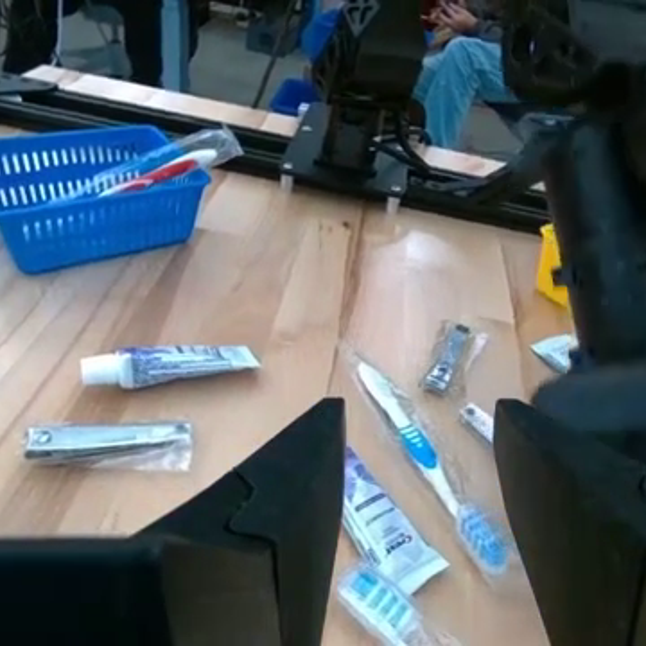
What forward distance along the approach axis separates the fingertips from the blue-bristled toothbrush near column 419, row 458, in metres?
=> It's 0.195 metres.
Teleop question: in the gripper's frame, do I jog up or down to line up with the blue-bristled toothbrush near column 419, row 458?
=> You'd move down.
